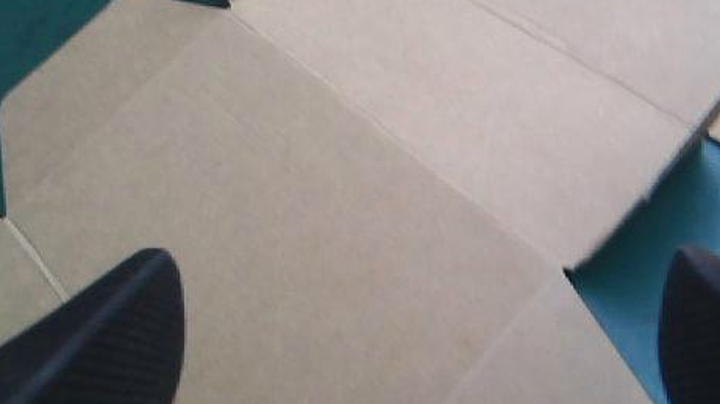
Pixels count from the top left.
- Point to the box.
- [456, 120]
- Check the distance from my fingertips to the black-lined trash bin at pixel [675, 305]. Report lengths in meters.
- not in frame
